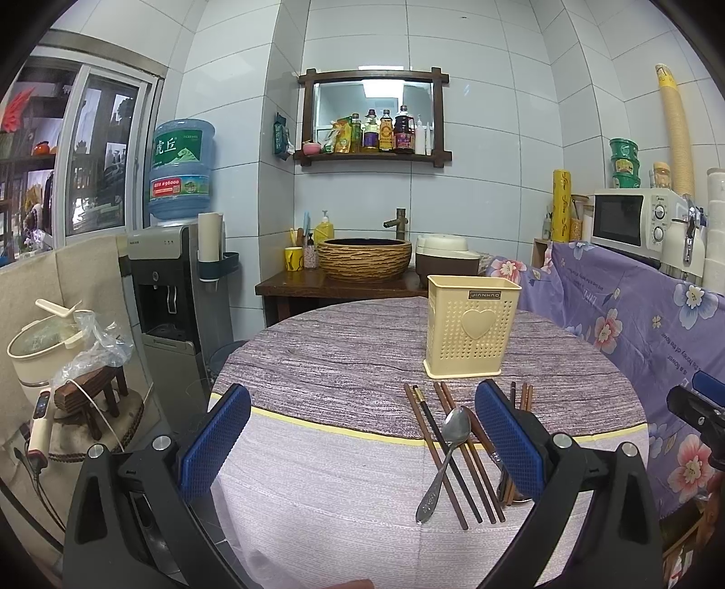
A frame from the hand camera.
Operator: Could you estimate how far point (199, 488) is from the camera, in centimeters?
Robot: 5.9 cm
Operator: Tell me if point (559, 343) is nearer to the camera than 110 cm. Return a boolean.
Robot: true
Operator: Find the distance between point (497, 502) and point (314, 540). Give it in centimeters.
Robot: 17.7 cm
